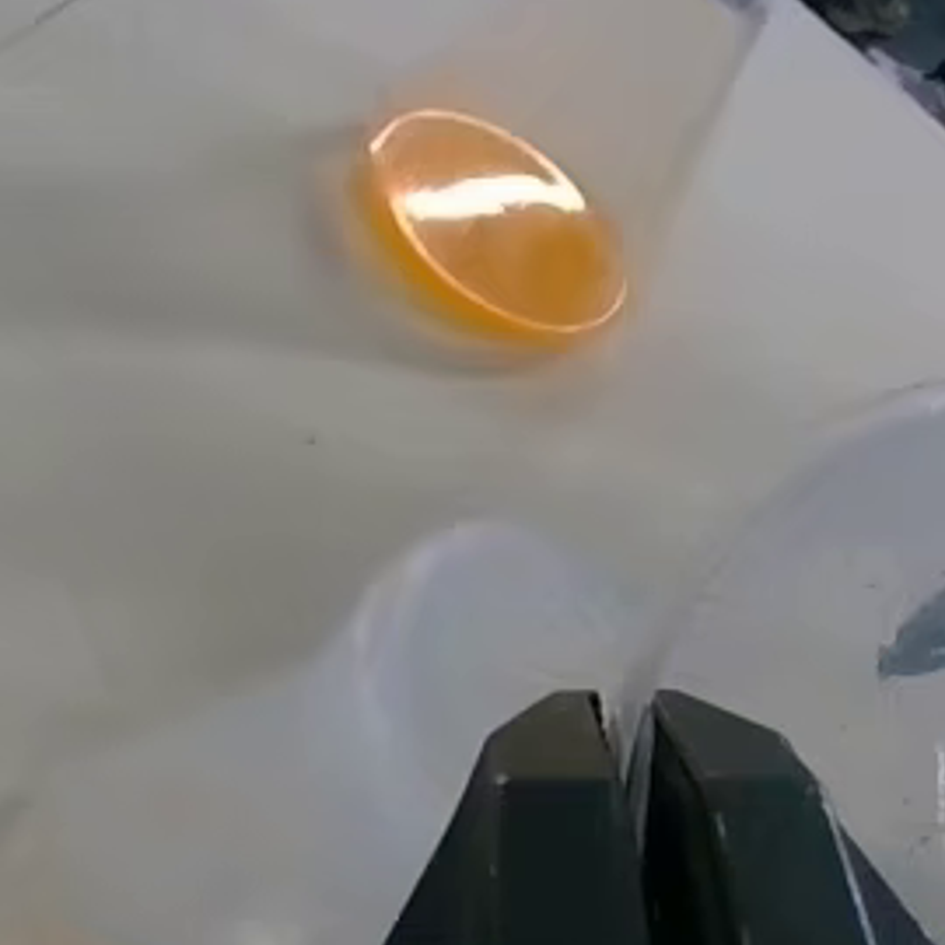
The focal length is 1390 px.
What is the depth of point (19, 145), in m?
0.357
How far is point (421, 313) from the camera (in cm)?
40.0
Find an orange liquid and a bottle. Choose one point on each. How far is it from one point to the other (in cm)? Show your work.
Orange liquid: at (498, 246), depth ≈ 42.2 cm
Bottle: at (523, 166), depth ≈ 45.0 cm
Difference in the image plane ≈ 3.5 cm
Depth difference = 45.0 − 42.2 = 2.8 cm
Distance = √(difference in the image plane² + depth difference²) = √(3.5² + 2.8²) = 4.5 cm
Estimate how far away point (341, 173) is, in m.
0.414
